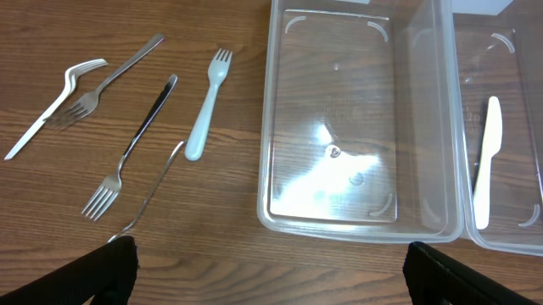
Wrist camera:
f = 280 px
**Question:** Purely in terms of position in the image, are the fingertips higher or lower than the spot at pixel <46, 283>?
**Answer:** The fingertips are higher in the image.

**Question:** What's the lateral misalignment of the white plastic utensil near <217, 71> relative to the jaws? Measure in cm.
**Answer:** Approximately 7.4 centimeters to the left.

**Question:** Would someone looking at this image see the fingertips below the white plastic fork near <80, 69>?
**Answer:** Yes.

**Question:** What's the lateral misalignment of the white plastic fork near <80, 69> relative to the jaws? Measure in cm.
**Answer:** Approximately 25.4 centimeters to the left.

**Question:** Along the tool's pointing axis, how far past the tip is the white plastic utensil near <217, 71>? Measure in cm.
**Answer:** About 30.7 centimeters along the axis.

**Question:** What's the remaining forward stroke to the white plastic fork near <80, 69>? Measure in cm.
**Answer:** It's 30.0 centimeters.

